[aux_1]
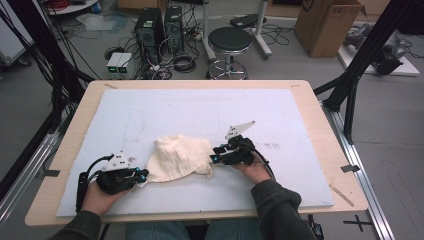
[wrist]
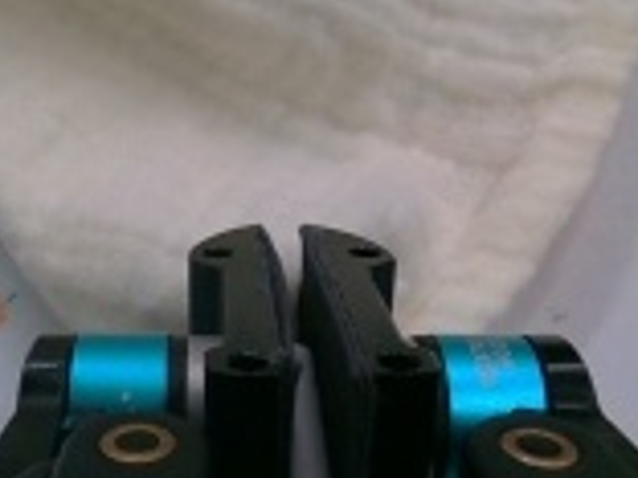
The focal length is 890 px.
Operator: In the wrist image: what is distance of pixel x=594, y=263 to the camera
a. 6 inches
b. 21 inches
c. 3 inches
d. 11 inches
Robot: a. 6 inches
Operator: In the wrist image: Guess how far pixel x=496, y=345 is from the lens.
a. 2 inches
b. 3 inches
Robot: b. 3 inches
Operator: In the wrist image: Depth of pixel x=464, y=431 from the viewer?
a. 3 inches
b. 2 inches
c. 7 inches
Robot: a. 3 inches
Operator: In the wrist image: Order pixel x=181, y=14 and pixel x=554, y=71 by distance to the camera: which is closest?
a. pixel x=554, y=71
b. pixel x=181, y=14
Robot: b. pixel x=181, y=14
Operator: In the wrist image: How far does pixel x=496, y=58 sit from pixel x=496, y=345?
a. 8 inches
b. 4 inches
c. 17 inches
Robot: b. 4 inches
